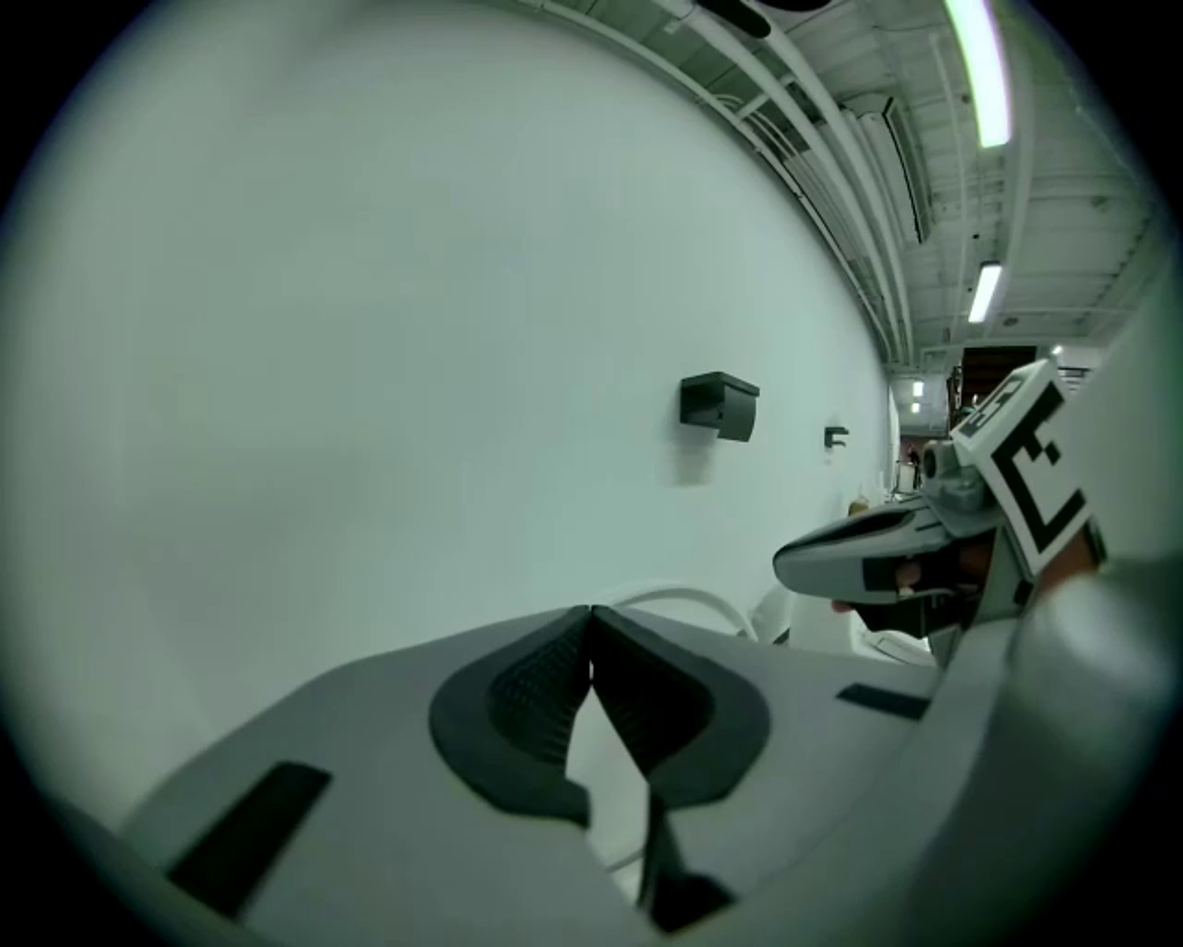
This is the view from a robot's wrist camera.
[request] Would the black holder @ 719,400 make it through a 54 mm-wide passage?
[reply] No.
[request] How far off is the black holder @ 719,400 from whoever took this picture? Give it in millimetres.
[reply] 516
